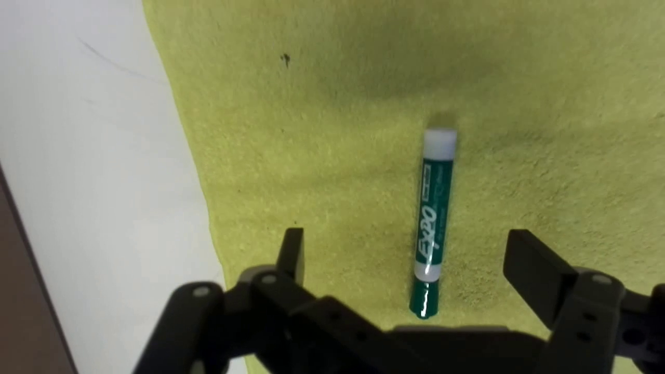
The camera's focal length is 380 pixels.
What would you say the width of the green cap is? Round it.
2 centimeters.
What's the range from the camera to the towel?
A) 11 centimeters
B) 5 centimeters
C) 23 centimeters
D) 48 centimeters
C
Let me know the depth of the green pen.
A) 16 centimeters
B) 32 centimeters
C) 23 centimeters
C
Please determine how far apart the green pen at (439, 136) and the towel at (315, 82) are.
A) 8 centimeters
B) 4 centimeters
A
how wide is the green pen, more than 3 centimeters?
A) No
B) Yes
A
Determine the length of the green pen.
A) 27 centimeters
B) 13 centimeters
B
